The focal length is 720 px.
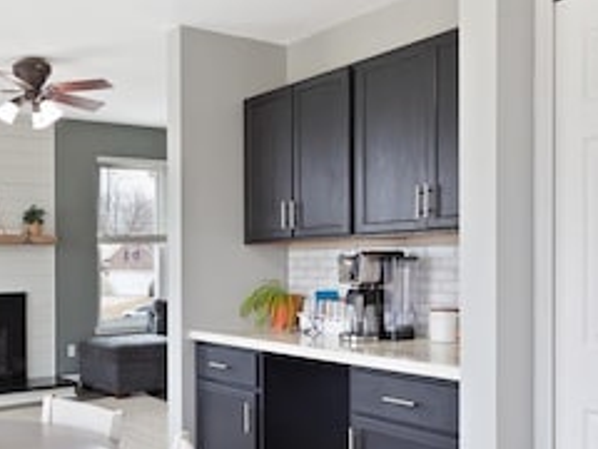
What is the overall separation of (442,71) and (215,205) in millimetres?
1438

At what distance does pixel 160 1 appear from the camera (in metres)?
3.68

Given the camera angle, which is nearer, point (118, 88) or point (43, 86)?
point (43, 86)

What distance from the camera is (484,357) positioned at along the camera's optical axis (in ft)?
8.07

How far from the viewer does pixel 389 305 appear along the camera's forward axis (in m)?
3.69

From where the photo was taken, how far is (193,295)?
12.6 ft

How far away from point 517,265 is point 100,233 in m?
5.40

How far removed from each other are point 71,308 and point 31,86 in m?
2.78

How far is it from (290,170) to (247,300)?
780mm

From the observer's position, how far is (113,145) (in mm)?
7272

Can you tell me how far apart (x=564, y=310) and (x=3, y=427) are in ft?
6.20

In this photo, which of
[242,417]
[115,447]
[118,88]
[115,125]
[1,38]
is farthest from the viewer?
[115,125]

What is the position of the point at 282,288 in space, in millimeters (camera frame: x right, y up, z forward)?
(-121, -382, 4279)

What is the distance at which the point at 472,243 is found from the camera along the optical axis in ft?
8.27

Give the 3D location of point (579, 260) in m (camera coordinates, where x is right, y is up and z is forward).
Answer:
(0.84, -0.12, 2.47)

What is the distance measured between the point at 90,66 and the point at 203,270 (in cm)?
203

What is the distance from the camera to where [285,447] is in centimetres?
348

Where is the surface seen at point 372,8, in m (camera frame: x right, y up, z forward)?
(0.34, 1.11, 3.96)

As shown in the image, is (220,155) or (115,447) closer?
(115,447)

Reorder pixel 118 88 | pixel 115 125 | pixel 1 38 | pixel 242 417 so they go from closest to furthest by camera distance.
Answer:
pixel 242 417 < pixel 1 38 < pixel 118 88 < pixel 115 125

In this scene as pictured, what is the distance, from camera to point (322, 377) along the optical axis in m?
3.63

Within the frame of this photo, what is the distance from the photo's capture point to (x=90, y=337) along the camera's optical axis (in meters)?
6.90

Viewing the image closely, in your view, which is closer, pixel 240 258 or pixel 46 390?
pixel 240 258
